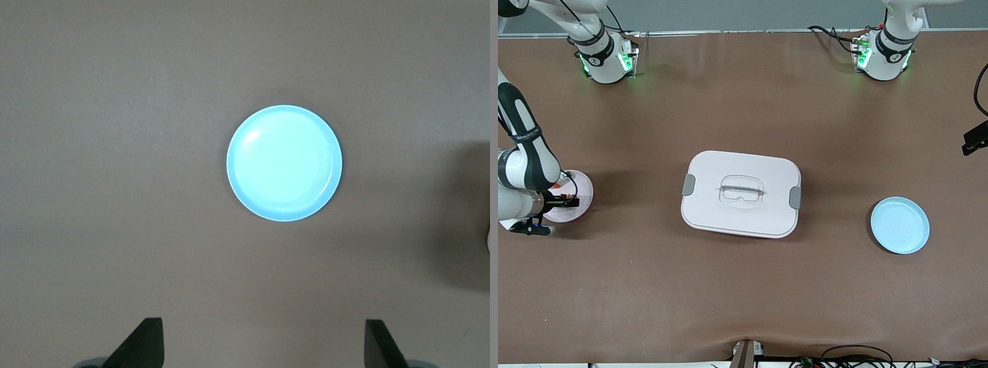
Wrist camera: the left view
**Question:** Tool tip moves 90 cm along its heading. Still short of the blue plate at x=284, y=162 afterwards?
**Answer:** Nope

